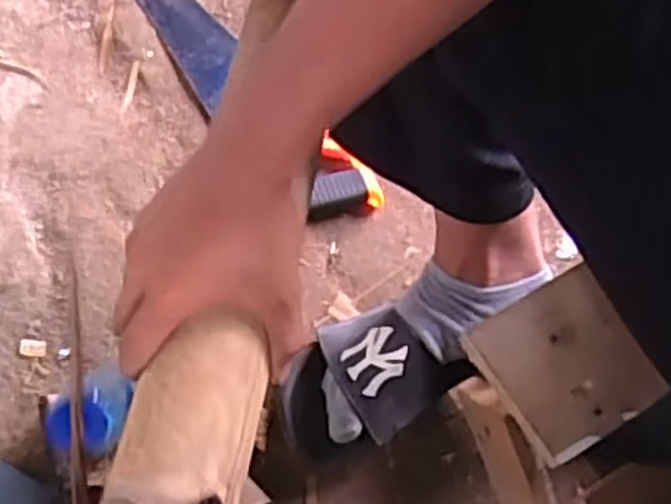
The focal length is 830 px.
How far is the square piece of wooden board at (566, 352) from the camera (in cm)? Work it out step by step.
Endpoints: (522, 300), (611, 433)
Physical size ≈ 10.3 cm
Apparent size = √((611 − 522)² + (433 − 300)²) = 160 px
Distance from the camera = focal length × physical size / apparent size = 830 × 10.3 / 160 = 53.4 cm
